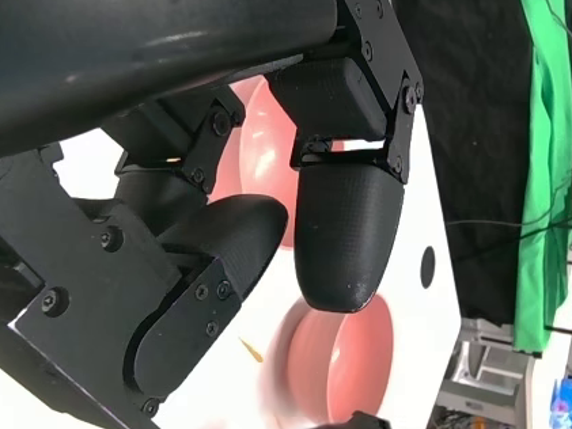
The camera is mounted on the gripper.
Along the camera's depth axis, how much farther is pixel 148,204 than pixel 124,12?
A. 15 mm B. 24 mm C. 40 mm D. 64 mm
D.
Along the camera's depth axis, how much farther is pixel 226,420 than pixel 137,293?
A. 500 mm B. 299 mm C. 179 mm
B.
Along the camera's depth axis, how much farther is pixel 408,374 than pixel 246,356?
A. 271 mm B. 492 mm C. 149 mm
A.
